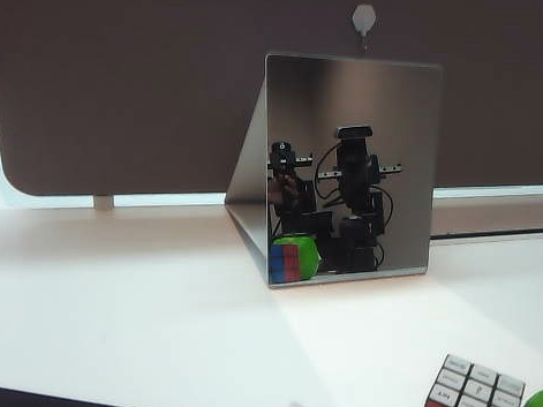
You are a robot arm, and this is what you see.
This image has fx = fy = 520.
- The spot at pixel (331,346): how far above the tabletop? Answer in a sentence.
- Measured up from the tabletop, the spot at pixel (331,346) is at 0.0 centimeters.
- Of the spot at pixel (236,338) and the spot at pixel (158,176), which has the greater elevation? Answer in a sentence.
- Of the spot at pixel (236,338) and the spot at pixel (158,176), the spot at pixel (158,176) is higher.
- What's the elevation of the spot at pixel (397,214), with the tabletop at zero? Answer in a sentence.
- The spot at pixel (397,214) is 6.9 centimeters above the tabletop.
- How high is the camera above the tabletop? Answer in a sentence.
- The camera is 29.4 centimeters above the tabletop.
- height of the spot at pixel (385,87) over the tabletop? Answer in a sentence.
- The spot at pixel (385,87) is 19.8 centimeters above the tabletop.
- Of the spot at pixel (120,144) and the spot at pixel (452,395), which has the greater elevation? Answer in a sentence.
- The one that's higher is the spot at pixel (120,144).
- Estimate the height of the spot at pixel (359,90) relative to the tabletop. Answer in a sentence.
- Measured up from the tabletop, the spot at pixel (359,90) is at 19.3 centimeters.
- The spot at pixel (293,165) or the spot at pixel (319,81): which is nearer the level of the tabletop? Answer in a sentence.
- The one that's lower is the spot at pixel (293,165).
